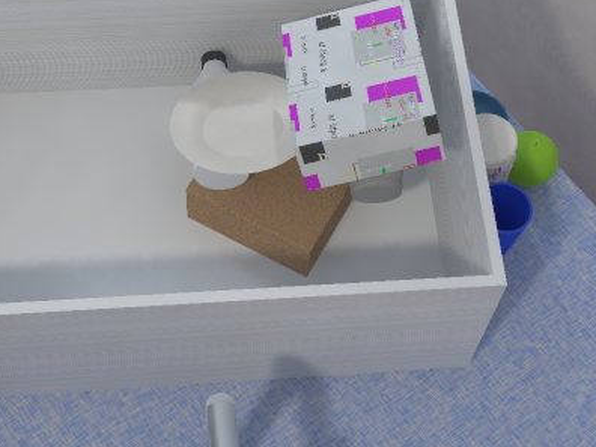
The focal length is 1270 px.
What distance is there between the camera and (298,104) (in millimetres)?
1285

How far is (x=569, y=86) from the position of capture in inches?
78.00

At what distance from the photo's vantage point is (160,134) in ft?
5.027

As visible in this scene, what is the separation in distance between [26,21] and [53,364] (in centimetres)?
39.5

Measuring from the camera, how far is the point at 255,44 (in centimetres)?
150.1

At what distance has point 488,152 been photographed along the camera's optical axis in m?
1.401

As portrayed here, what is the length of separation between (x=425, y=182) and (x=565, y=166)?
66.8cm

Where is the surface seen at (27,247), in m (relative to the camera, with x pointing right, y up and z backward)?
(-0.310, -0.028, -1.454)

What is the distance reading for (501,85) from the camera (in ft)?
7.057

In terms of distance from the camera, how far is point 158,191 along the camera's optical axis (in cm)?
149.6

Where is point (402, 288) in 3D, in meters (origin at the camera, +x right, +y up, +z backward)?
(0.100, -0.062, -1.217)

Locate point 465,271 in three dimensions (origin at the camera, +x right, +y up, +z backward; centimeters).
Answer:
(17.9, -5.1, -135.1)

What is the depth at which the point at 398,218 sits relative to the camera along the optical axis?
4.913 ft

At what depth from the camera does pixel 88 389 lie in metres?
1.377
